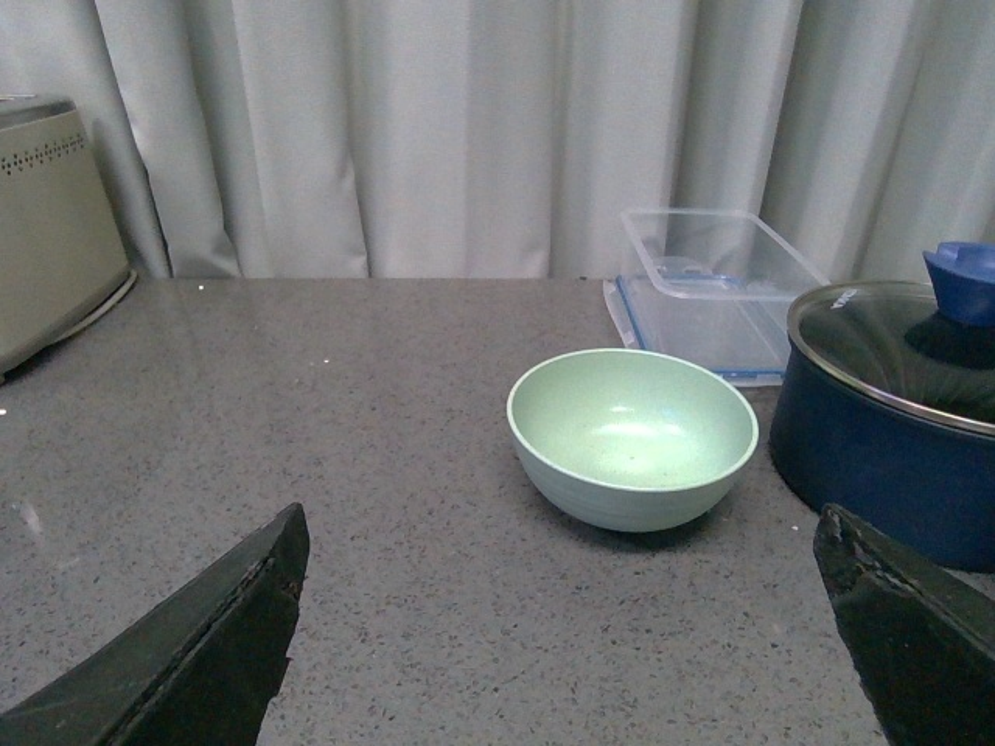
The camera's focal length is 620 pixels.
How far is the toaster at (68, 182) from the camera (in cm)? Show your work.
True size ≈ 21.3 cm
Edge pixels: (68, 100), (68, 334)
Size in pixels = 334 − 100 = 234 px
Distance from the camera = focal length × true size ÷ size in pixels = 620 × 21.3 ÷ 234 = 56.4 cm
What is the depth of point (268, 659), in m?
0.086
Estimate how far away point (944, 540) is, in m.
0.314
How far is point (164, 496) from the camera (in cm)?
38.0
